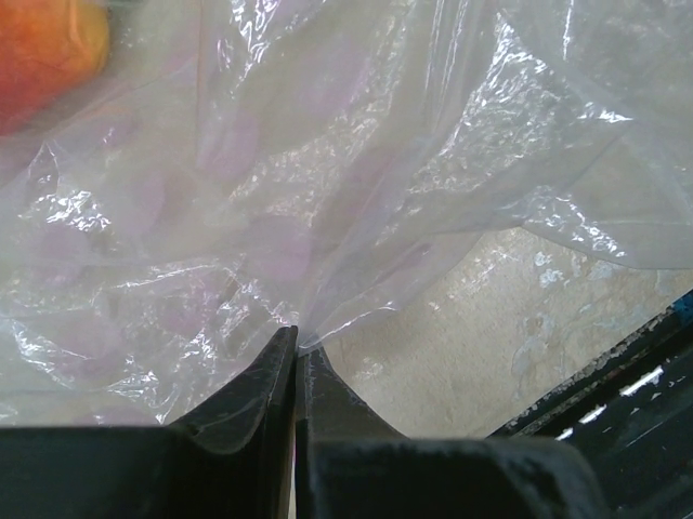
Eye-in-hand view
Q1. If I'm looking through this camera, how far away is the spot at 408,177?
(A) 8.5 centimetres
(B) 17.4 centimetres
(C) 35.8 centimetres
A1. B

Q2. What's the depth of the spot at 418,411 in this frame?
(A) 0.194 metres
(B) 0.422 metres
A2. A

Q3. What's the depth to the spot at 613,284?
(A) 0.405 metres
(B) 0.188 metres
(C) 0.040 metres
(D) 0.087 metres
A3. B

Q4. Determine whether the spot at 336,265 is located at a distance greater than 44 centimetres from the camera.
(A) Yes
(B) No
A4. B

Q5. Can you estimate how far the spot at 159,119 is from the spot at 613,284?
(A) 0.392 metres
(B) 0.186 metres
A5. B

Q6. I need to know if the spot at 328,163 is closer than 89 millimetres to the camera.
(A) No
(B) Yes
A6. A

